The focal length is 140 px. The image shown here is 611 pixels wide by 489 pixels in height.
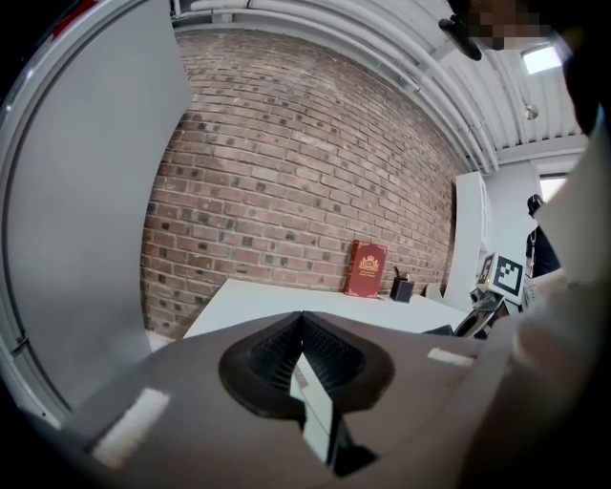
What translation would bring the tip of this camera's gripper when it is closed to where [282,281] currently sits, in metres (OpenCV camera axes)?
(-0.102, 0.121, 0.514)

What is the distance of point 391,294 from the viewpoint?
72.6 centimetres

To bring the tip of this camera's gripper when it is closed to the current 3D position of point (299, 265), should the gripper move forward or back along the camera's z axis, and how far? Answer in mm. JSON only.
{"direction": "forward", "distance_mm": 532}

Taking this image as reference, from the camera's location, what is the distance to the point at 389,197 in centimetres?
77.9

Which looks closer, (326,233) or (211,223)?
(211,223)

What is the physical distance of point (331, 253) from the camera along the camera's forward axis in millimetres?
685

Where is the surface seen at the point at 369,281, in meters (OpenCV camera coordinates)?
(0.338, 0.198, 0.675)

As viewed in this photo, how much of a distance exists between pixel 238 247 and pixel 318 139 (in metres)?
0.642

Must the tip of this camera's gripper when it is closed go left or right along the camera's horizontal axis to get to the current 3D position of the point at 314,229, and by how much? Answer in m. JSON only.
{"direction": "right", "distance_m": 0.044}

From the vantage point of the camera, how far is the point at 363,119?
705 millimetres

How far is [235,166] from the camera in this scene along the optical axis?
21.08 inches

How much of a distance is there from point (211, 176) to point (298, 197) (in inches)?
15.18

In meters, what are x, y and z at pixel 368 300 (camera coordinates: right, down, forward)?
(0.319, 0.287, 0.643)

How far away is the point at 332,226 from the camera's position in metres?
0.678

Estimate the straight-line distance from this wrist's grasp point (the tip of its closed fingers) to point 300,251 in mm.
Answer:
530

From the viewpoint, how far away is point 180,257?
0.493 meters

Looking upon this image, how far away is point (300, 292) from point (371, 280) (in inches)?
14.58

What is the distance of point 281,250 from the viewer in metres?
0.615

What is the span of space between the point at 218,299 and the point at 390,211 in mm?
957

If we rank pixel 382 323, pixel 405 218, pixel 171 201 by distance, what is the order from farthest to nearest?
pixel 405 218
pixel 171 201
pixel 382 323

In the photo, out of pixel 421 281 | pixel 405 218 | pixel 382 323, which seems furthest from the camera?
pixel 421 281

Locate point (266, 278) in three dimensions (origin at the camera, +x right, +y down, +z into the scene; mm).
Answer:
(-158, 158, 604)

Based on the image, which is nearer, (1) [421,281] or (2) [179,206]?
(2) [179,206]

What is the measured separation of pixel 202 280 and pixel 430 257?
5.055ft

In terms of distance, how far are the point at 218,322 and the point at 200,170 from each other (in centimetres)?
58.6

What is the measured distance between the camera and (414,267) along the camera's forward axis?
2.944 feet
